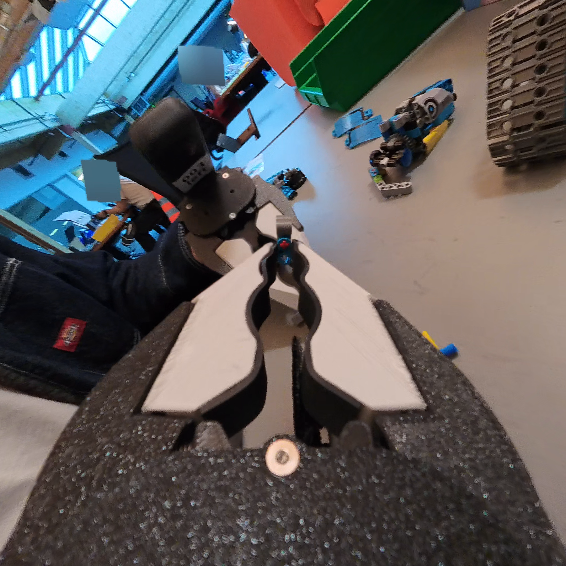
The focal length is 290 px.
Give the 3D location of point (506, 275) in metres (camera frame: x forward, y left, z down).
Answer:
(0.165, -0.130, -0.005)

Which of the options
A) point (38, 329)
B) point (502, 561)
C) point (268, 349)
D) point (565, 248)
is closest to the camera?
point (502, 561)

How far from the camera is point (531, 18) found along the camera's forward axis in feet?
0.51

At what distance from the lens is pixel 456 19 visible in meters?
0.42

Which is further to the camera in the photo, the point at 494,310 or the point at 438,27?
the point at 438,27

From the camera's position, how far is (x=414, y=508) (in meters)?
0.05

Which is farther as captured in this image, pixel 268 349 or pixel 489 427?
pixel 268 349

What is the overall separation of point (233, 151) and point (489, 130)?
0.94 m

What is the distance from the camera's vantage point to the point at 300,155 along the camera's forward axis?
53.1 cm

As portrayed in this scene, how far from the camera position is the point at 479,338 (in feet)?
0.51

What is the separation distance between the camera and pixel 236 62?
3.15m

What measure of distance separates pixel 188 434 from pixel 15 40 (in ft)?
19.36

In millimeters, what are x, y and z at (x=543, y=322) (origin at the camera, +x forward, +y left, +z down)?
(141, -129, 19)

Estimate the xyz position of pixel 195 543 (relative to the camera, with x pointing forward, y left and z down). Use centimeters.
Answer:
(4.3, 1.3, 3.8)

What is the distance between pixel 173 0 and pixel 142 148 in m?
6.96

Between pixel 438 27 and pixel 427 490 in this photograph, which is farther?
pixel 438 27

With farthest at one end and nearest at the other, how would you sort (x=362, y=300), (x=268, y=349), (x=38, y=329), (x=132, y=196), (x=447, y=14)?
(x=132, y=196), (x=447, y=14), (x=38, y=329), (x=268, y=349), (x=362, y=300)

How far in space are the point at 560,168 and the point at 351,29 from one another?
1.328 feet

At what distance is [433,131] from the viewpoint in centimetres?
27.1

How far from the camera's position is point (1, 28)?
351.8cm

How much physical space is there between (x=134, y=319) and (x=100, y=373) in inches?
3.45

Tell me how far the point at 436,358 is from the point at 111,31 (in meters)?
7.19

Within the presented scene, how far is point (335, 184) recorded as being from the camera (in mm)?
372
